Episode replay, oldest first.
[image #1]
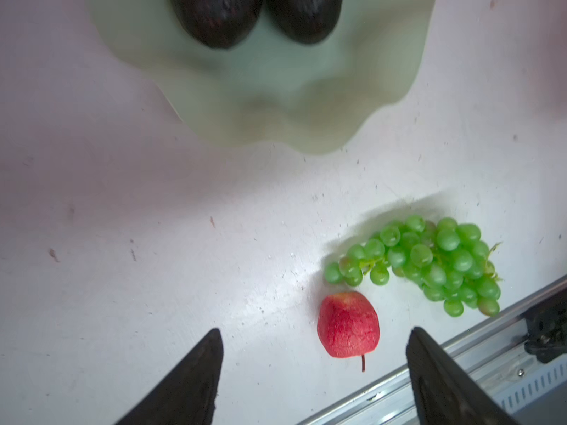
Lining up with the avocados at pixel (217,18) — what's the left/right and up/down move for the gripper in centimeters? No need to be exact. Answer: The offset is 6 cm to the left and 12 cm up.
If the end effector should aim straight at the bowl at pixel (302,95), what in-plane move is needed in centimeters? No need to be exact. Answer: Slide 0 cm to the left and 8 cm up.
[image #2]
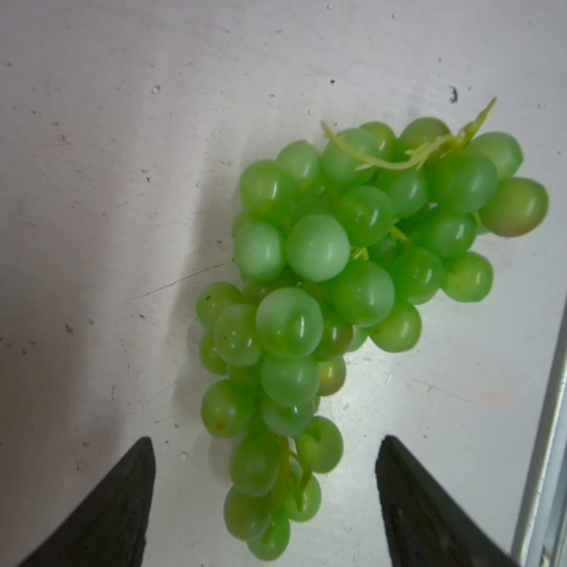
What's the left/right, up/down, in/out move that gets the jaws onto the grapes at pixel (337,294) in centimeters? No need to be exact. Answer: 2 cm to the right, 4 cm up and 2 cm forward.
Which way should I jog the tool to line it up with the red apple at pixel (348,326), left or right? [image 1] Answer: Right, that's it.
